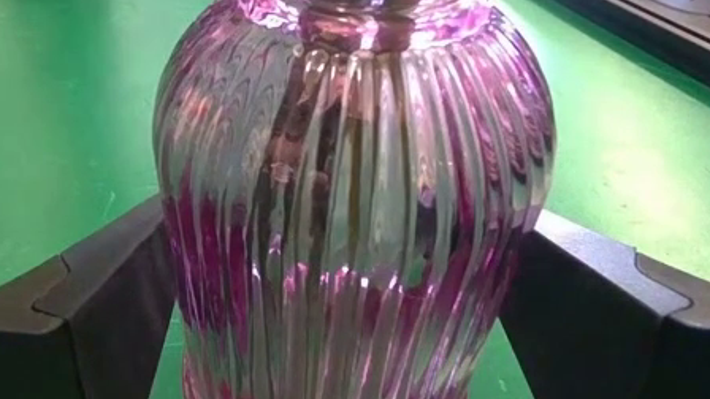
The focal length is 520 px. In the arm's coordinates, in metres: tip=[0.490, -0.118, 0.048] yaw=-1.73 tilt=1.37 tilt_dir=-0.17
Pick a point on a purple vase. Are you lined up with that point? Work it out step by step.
Purple vase: pixel (354, 114)
Where the gripper would land, going straight down: (324, 362)
Error right in the image ≈ -0.005 m (measured parallel to the ground, though from here the point appears right of the landing spot)
Error up in the image ≈ -0.027 m (measured parallel to the ground, though from here the point appears above the landing spot)
Image right, in the arm's axes = (cos(yaw), sin(yaw)) = (cos(-1.73), sin(-1.73)) = (-0.159, -0.987)
Image up, in the arm's axes = (-sin(yaw), cos(yaw)) = (0.987, -0.159)
Move = error right × image right + error up × image up = -0.005 × (-0.159, -0.987) + (-0.027) × (0.987, -0.159) = (-0.026, 0.009) m
Target = tip + move = (0.490, -0.118) + (-0.026, 0.009) = (0.464, -0.109) m
Distance to move = √((-0.026)² + 0.009²) = 0.028 m
Lined up (within 0.02 m)? 0.028 ≥ 0.02, so no
